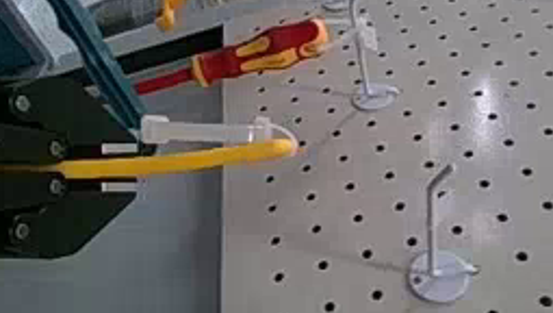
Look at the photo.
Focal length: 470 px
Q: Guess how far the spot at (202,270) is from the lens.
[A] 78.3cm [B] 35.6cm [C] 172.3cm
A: [B] 35.6cm
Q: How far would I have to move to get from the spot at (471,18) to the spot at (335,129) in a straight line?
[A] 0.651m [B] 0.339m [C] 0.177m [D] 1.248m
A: [C] 0.177m
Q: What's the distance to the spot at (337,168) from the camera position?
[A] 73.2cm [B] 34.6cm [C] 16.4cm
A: [B] 34.6cm
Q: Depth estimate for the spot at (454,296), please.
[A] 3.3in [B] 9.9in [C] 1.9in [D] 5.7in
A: [B] 9.9in
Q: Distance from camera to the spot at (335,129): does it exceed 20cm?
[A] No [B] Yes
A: [B] Yes
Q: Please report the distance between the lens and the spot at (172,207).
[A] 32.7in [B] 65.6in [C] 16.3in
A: [C] 16.3in
